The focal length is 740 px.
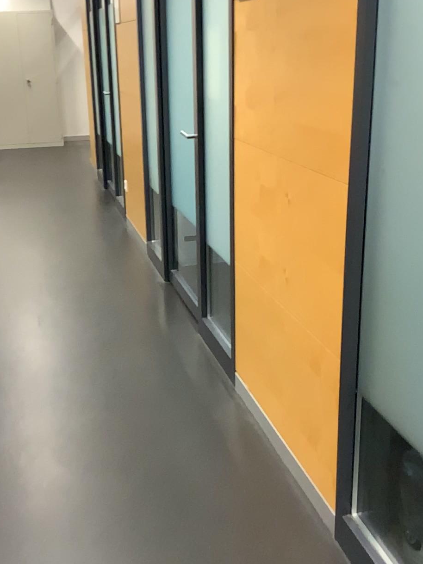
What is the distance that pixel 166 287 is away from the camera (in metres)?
4.48

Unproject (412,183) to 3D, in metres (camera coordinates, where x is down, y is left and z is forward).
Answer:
(-0.22, -0.45, 1.67)

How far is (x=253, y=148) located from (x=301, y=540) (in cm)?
127

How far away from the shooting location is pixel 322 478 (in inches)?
89.6

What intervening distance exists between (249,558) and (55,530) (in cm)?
61

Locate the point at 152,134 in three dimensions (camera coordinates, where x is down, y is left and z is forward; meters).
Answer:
(-0.97, 0.39, 4.82)

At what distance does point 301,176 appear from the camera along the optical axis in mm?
2240

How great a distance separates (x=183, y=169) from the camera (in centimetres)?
411

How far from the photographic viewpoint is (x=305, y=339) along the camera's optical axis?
232 centimetres

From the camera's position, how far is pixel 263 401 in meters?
2.84

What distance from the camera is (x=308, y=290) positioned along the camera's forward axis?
7.36 ft

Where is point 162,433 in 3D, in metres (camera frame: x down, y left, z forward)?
(0.59, 0.19, 2.86)

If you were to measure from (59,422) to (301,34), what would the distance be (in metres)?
1.75

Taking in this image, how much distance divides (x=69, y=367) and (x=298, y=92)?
5.97 feet

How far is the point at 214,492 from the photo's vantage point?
98.0 inches

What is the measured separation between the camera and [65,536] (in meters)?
2.25
